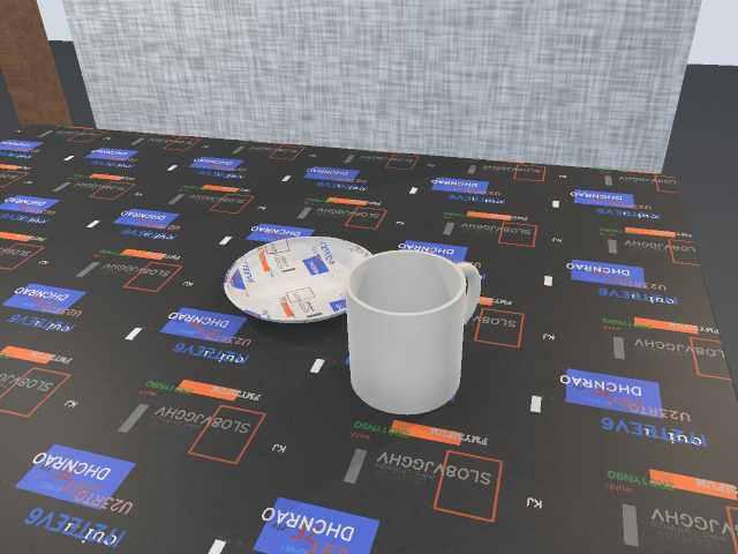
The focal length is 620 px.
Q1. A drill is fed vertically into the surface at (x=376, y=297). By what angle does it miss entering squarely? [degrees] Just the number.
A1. 90

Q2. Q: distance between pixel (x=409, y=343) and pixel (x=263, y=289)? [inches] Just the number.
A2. 8.3

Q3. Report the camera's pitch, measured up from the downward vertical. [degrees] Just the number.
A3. 58

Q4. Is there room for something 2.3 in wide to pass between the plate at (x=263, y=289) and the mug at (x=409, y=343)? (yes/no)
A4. No.

